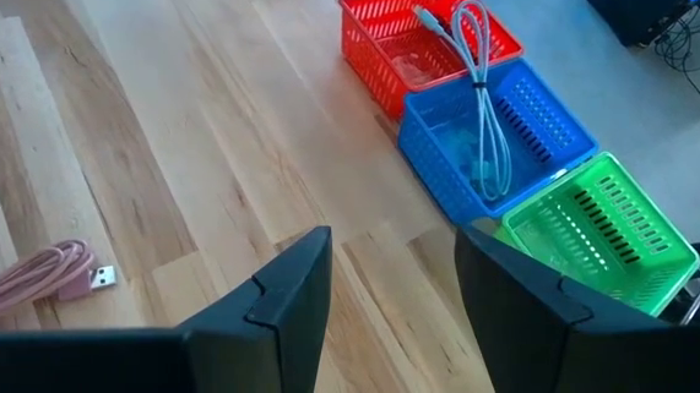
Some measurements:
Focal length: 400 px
Would panning the wrist camera slightly right bring the blue basket at (x=552, y=143) nearer the image centre?

yes

If x were measured leftward from the right edge, which of the green plastic basket at (x=590, y=227) and the image centre would have the higher x, the object or the centre?

the centre

If the blue basket at (x=552, y=143) were pushed sideways toward the image's nearest edge, would it go right or left?

right

